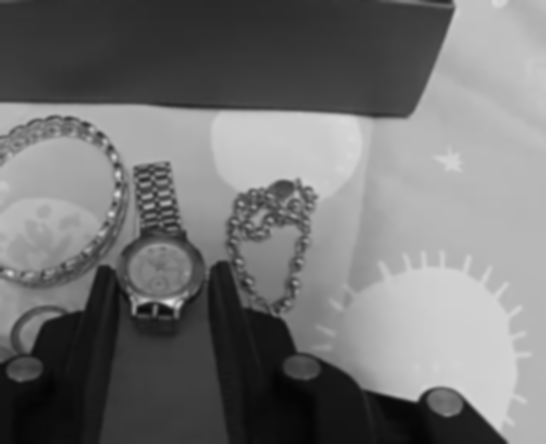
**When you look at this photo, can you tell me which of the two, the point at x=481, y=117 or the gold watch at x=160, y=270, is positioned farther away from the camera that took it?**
the point at x=481, y=117

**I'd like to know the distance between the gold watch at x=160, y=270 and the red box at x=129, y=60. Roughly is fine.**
7 cm

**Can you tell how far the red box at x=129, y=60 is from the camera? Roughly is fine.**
14 cm

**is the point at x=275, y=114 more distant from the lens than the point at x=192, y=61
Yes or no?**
yes

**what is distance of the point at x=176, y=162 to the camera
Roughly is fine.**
15 cm

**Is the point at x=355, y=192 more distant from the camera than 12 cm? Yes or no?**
yes

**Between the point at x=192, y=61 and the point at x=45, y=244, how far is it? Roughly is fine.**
7 cm

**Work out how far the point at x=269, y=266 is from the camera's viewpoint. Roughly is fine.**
14 cm

